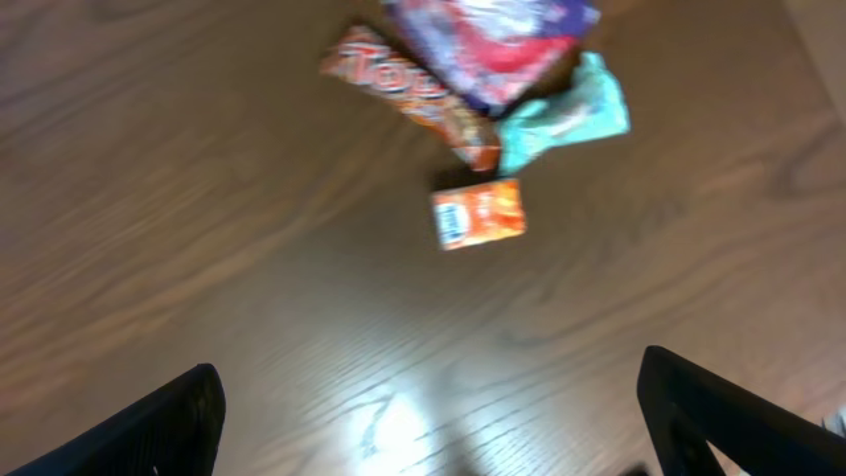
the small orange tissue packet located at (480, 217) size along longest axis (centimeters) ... 7.7
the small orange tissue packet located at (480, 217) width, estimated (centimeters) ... 4.8
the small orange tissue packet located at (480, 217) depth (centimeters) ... 37.6
